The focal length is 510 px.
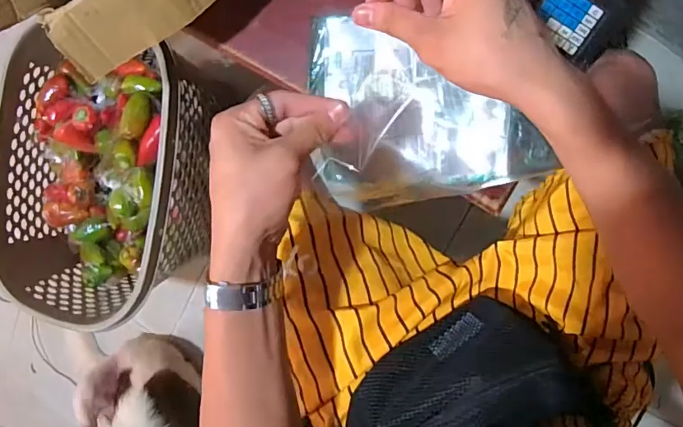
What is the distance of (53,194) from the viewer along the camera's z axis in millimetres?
739

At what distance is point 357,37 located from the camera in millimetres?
528

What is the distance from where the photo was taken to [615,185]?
291 millimetres

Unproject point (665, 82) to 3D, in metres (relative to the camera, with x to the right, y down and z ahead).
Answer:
(0.651, -0.250, 0.846)

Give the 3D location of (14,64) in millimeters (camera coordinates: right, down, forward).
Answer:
(-480, -210, 612)

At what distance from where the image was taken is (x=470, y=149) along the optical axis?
52.3 cm

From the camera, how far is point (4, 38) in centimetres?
97.3

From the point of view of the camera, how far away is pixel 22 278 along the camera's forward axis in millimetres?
669

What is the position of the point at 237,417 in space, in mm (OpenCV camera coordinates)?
(-79, 157, 363)

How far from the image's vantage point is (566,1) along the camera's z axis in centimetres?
44.8

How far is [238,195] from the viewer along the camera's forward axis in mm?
339

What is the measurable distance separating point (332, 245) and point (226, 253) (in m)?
0.175

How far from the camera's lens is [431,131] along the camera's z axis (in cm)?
53.7
